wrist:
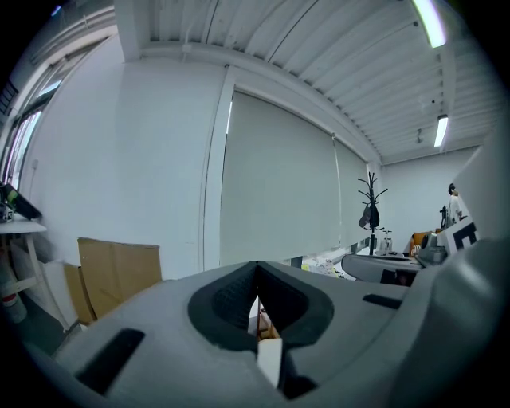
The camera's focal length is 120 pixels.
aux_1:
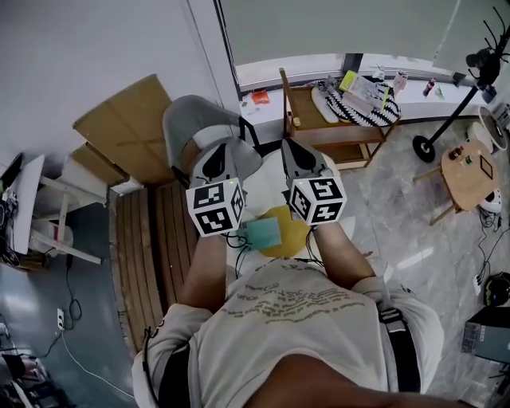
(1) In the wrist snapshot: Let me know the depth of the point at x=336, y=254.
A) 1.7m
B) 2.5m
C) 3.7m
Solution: A) 1.7m
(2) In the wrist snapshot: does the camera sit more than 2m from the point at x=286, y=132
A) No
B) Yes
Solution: A) No
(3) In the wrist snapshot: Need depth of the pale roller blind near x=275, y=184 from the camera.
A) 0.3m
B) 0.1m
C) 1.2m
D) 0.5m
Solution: C) 1.2m
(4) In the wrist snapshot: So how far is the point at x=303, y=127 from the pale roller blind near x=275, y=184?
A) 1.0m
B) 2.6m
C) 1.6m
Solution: A) 1.0m
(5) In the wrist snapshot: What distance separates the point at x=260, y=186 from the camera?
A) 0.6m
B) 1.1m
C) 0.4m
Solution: B) 1.1m
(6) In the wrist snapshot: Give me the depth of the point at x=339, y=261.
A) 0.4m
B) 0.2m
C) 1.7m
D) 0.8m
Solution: C) 1.7m
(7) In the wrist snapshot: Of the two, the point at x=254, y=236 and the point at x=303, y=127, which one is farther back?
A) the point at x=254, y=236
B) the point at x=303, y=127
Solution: B) the point at x=303, y=127
